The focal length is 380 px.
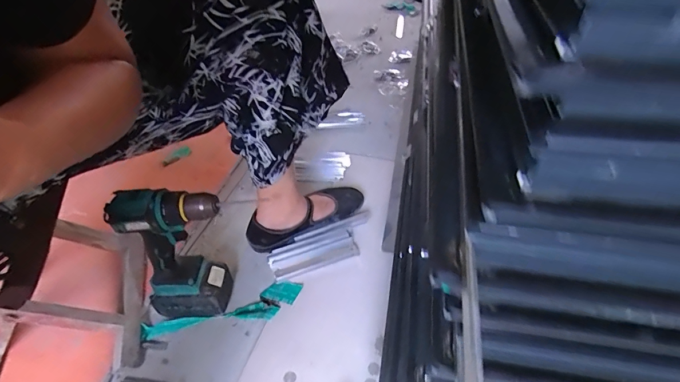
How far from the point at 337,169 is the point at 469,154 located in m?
0.642

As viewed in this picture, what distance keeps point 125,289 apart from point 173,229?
0.729ft

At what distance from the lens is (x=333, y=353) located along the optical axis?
605 mm

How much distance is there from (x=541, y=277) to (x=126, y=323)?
2.083 ft

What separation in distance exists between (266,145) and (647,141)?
19.14 inches

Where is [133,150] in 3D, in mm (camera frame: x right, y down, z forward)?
(-288, -56, 531)

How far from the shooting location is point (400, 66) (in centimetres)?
130.0

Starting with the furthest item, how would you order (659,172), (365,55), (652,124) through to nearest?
(365,55), (659,172), (652,124)

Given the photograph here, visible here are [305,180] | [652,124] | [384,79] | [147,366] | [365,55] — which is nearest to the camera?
[652,124]

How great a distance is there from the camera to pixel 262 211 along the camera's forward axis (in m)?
0.702

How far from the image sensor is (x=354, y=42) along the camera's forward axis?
4.857 ft

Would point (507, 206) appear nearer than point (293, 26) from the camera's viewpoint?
Yes

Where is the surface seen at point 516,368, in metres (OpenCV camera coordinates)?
(0.146, 0.147, 0.316)

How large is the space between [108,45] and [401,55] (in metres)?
1.174

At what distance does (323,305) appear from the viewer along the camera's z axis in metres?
0.670

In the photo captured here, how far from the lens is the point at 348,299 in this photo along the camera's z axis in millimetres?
671

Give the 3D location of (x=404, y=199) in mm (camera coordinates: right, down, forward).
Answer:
(120, 15, 707)

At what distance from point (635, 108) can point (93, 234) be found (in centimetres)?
79.0

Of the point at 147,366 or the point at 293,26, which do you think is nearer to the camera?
the point at 293,26

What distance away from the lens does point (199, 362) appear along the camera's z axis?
611 millimetres

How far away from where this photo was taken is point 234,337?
2.082ft

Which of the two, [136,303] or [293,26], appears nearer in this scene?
[293,26]

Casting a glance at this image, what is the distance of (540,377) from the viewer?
12.57 inches
